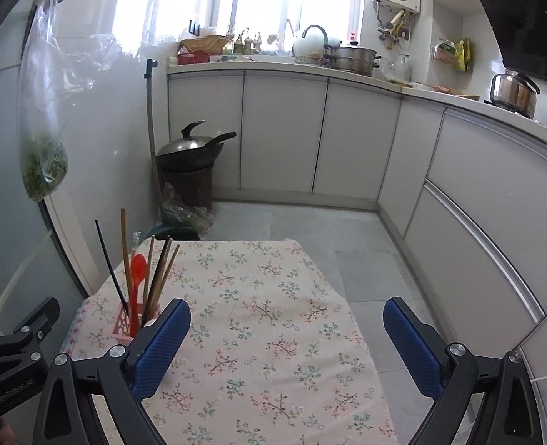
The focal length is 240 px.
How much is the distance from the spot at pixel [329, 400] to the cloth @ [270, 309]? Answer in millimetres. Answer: 214 millimeters
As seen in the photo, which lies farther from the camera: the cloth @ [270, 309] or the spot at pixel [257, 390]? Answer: the cloth @ [270, 309]
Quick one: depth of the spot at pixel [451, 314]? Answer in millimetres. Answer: 596 millimeters
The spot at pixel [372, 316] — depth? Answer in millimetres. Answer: 746 millimeters
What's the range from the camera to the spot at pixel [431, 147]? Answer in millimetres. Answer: 778 millimeters
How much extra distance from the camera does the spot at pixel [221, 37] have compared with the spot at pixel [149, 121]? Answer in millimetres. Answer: 242 millimeters
